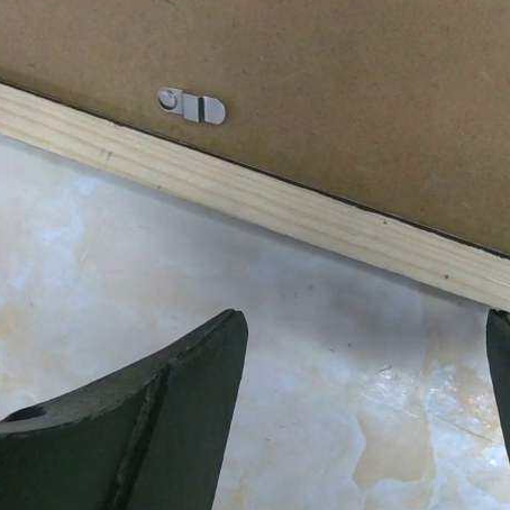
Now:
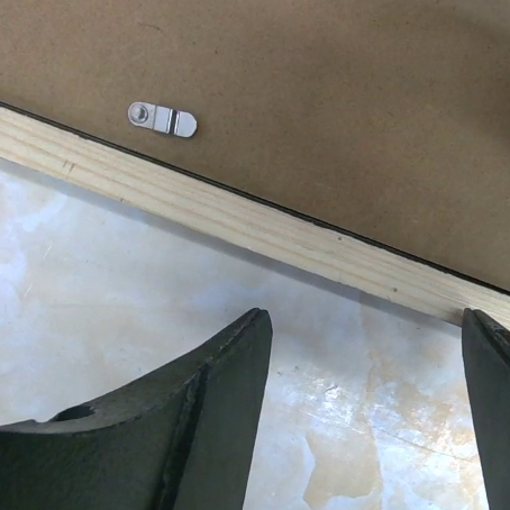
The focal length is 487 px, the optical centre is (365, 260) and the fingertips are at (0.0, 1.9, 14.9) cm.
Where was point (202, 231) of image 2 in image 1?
[239, 217]
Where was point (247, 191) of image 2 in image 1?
[285, 176]
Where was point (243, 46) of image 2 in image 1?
[261, 15]
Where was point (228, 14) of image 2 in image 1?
out of view
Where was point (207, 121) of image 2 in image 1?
[236, 104]
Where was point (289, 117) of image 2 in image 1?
[321, 95]
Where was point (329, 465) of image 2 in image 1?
[380, 447]
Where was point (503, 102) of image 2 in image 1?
out of view
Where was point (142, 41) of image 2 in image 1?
[155, 17]
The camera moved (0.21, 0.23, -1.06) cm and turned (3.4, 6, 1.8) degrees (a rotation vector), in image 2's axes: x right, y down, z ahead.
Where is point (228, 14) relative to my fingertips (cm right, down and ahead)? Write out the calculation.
In image 1: out of view, so can't triangulate
Depth ≈ 14.8 cm
Right of the camera = (x - centre x) · depth / focal length = (228 - 365) · 14.8 / 487 = -4.2 cm
Down from the camera = (y - centre y) · depth / focal length = (14 - 260) · 14.8 / 487 = -7.5 cm
Offset = (right, down, depth) - fingertips = (-4.2, -7.5, 14.8) - (0.0, 1.9, 14.9) = (-4.2, -9.4, -0.1) cm
Between the fingers? no
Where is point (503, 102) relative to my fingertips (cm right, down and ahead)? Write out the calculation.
In image 1: out of view, so can't triangulate
Depth ≈ 15.1 cm
Right of the camera = (x - centre x) · depth / focal length = (503 - 365) · 15.1 / 487 = 4.3 cm
Down from the camera = (y - centre y) · depth / focal length = (102 - 260) · 15.1 / 487 = -4.9 cm
Offset = (right, down, depth) - fingertips = (4.3, -4.9, 15.1) - (0.0, 1.9, 14.9) = (4.3, -6.8, 0.2) cm
Between the fingers? no
